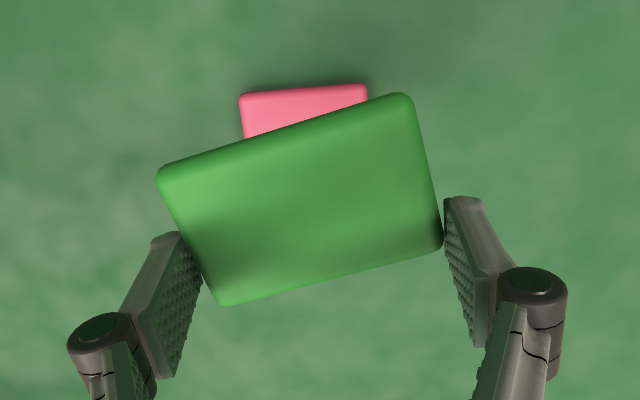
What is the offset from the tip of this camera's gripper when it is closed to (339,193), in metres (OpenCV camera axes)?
(0.007, -0.021, -0.015)

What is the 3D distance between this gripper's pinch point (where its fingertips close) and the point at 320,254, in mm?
5

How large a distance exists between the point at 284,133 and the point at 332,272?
53mm

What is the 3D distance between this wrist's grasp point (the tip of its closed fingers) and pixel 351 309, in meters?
0.243

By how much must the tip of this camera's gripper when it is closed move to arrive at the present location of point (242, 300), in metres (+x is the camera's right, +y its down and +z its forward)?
(-0.028, 0.019, 0.004)

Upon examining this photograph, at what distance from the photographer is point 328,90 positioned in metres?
0.293

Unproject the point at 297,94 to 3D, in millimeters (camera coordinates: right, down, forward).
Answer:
(-15, -72, 294)

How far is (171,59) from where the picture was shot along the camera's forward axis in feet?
0.970

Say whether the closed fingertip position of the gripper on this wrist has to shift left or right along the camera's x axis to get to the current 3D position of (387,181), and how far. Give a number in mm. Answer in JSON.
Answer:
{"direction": "right", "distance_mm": 23}

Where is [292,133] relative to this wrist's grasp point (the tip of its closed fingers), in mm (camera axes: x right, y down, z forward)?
(-8, -40, -21)

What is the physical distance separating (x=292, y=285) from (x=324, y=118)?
63 mm

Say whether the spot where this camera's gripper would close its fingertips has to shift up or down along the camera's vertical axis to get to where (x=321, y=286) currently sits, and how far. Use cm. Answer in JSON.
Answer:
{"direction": "down", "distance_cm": 5.6}

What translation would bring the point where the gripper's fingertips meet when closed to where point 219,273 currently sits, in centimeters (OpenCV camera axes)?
(-3.5, 0.8, -0.1)

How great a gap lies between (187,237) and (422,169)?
3.29 inches

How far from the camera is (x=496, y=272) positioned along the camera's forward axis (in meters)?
0.111

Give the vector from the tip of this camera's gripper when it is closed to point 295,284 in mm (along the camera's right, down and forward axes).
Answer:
(-8, 12, 1)

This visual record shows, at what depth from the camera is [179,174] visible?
0.141 metres

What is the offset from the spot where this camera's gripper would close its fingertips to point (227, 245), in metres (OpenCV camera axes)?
(-0.031, -0.003, -0.006)

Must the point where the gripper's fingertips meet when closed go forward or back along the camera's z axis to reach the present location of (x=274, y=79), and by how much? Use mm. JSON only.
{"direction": "forward", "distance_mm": 144}

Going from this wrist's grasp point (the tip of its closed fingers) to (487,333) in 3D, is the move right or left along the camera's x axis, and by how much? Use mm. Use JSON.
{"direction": "right", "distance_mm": 47}
